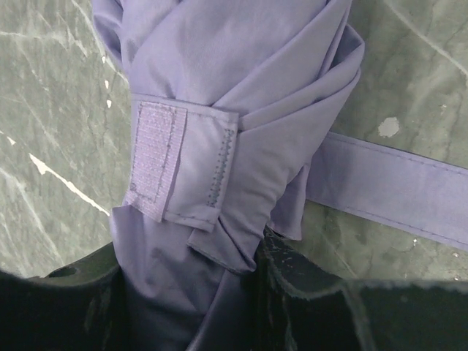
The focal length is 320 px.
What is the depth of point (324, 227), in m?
0.135
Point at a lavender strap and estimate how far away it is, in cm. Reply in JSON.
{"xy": [463, 208], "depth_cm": 10.8}
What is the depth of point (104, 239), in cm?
21.4
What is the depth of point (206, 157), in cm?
7.5
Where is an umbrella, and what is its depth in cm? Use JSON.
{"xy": [240, 67], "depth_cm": 7.2}
